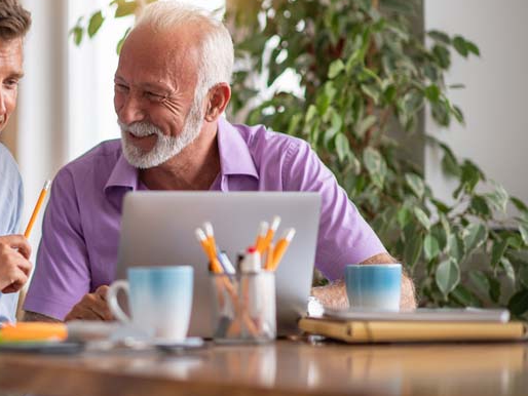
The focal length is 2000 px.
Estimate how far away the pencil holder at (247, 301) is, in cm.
279.6
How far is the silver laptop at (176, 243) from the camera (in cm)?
290.4
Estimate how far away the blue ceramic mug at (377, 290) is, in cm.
294.9
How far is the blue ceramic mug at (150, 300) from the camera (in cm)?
271.7
